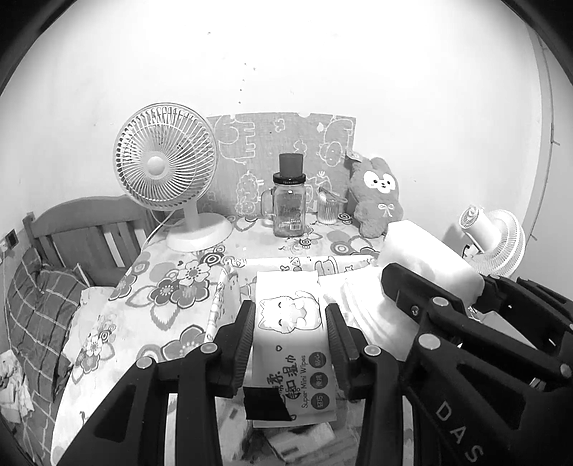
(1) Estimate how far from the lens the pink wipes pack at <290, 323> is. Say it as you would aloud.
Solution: eleven centimetres
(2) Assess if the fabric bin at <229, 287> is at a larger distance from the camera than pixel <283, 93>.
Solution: nope
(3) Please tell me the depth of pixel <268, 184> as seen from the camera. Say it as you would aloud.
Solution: fifty-nine centimetres
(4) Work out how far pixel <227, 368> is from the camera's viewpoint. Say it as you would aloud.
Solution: seven centimetres
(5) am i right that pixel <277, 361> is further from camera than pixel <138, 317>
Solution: nope
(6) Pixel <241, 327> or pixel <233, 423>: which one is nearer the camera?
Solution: pixel <241, 327>
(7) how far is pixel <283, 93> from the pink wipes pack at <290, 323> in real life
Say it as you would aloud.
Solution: fifty-five centimetres
